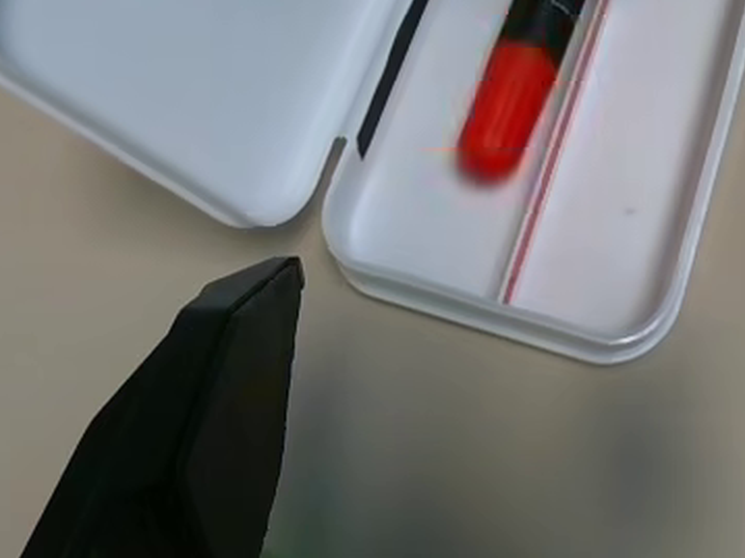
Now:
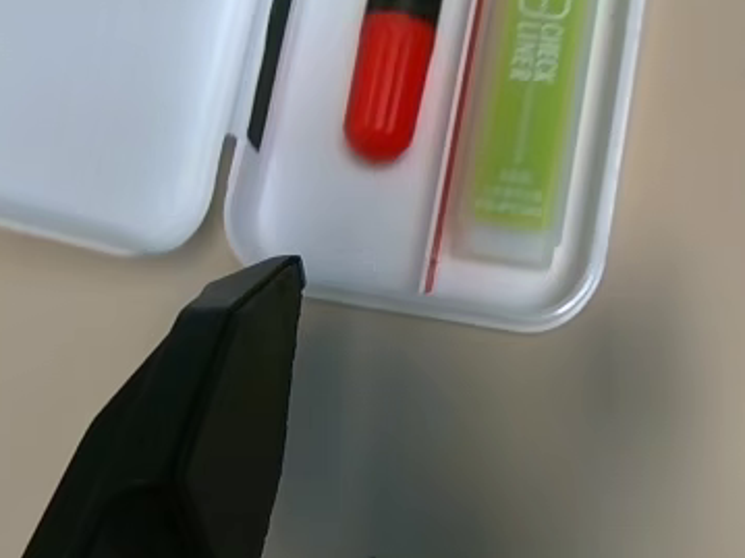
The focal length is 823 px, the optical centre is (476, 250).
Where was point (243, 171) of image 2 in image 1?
[348, 170]
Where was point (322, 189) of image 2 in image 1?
[418, 200]
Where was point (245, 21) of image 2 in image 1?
[372, 42]
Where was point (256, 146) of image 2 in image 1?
[362, 151]
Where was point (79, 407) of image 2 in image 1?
hidden
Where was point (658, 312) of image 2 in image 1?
[729, 359]
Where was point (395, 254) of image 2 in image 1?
[477, 268]
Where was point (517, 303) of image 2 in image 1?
[590, 331]
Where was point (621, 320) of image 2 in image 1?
[691, 362]
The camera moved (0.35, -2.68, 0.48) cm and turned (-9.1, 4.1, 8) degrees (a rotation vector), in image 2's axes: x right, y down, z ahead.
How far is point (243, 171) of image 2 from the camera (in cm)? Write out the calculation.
In image 1: (348, 170)
Lens distortion: small
With the camera's turn undone = (348, 170) rotated by (9.1, -4.1, -8) degrees = (263, 57)
Shift in y = 57 - 171 = -114 px
Pixels from centre = 57 - 250 = -193 px
Depth = (focal length × move down - pixels from centre × move ahead) / shift = (823 × (-2.68) - (-193) × 0.48) / (-114) = (-2205.64 - (-92.64)) / (-114) = -2113 / (-114) = 18.5 cm
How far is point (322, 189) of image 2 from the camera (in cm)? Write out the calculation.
In image 1: (418, 200)
Lens distortion: small
With the camera's turn undone = (418, 200) rotated by (9.1, -4.1, -8) degrees = (341, 79)
Shift in y = 79 - 189 = -110 px
Pixels from centre = 79 - 250 = -171 px
Depth = (focal length × move down - pixels from centre × move ahead) / shift = (823 × (-2.68) - (-171) × 0.48) / (-110) = (-2205.64 - (-82.08)) / (-110) = -2123.56 / (-110) = 19.3 cm
